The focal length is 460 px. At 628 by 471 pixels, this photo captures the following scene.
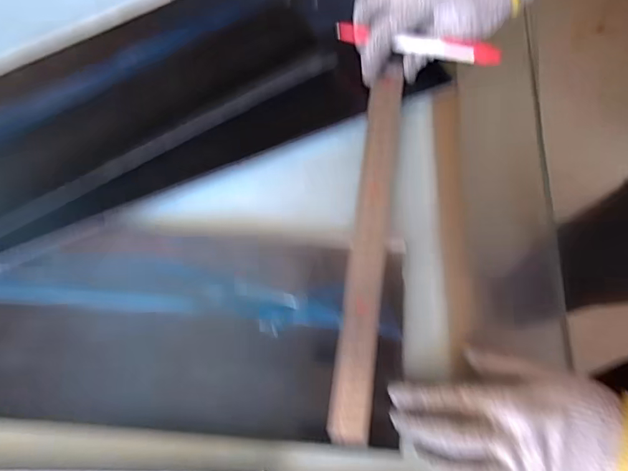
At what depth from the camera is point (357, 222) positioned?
394 mm

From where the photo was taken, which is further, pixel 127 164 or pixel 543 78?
pixel 543 78

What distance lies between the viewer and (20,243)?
1.263 feet

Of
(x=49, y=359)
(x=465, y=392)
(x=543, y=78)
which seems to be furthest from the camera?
(x=543, y=78)

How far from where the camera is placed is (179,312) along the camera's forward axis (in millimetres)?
372

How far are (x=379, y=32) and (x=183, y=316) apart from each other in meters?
0.29

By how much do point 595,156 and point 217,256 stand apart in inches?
71.28

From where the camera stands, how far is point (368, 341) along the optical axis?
0.36 m

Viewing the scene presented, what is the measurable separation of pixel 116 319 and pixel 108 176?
0.389 feet

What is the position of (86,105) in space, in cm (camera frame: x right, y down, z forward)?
(-19.9, -11.4, 40.5)

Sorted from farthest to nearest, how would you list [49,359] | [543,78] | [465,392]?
[543,78], [49,359], [465,392]

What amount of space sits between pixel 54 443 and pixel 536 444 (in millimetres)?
345

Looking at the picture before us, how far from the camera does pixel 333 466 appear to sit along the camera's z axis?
344 millimetres

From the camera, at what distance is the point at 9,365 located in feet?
1.21

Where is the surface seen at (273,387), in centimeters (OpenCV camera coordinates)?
(-3.1, 11.6, 35.4)

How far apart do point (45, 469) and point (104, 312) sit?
0.12 meters

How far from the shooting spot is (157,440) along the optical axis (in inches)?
13.67

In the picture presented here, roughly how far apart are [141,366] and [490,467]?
26.4 cm

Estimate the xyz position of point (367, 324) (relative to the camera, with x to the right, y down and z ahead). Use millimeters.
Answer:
(42, 70, 365)

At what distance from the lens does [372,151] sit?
0.41 m

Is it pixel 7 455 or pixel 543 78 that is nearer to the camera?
pixel 7 455

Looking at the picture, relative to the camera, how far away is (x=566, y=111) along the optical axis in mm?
1687

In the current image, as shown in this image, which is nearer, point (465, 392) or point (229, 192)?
point (465, 392)
